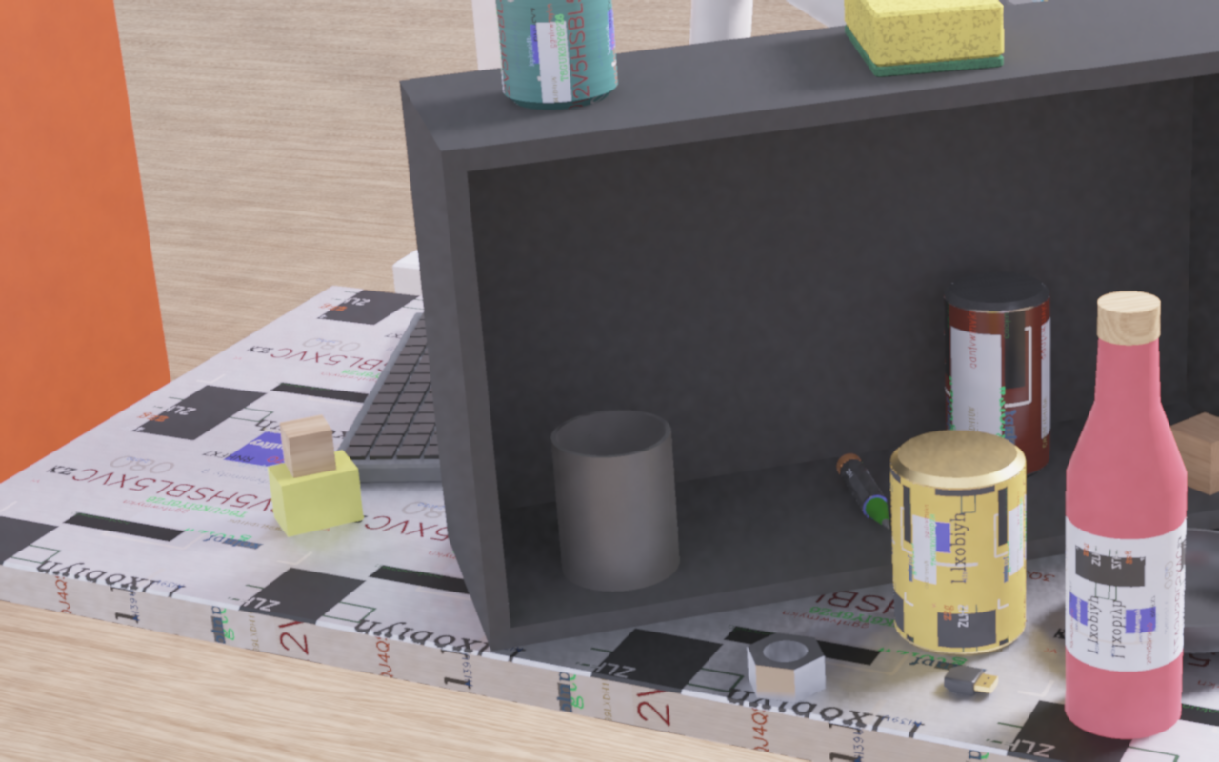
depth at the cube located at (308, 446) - 1.49 m
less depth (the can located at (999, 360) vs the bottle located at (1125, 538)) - the bottle
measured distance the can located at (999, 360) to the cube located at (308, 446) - 0.45 m
